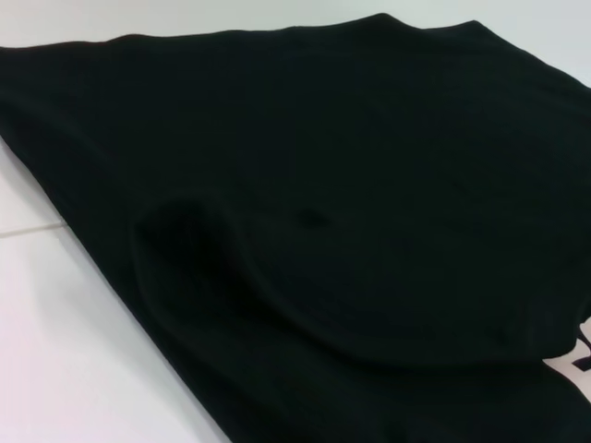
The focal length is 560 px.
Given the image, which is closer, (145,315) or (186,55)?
(145,315)

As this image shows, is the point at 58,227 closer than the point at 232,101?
Yes

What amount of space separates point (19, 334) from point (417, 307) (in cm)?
17.9

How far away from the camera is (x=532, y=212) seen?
1.205 feet

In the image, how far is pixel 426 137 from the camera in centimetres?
42.3

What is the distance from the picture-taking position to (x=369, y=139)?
15.94 inches

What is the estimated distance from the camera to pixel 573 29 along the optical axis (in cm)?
71.0

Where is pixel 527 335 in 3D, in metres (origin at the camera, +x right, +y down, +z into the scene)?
(0.115, 0.054, 0.275)

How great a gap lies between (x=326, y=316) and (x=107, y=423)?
104 millimetres

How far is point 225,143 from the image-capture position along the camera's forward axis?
36.7 cm

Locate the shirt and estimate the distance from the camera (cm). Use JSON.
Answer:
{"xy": [324, 185], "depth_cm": 35.2}

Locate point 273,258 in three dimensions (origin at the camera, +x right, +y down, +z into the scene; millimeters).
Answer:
(-8, 17, 282)

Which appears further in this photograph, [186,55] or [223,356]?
[186,55]

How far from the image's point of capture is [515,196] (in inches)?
14.95

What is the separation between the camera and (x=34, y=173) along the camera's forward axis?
0.310 meters

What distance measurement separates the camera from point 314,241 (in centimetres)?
30.1

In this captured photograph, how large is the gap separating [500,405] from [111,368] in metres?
0.164

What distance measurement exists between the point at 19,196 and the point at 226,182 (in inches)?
4.36
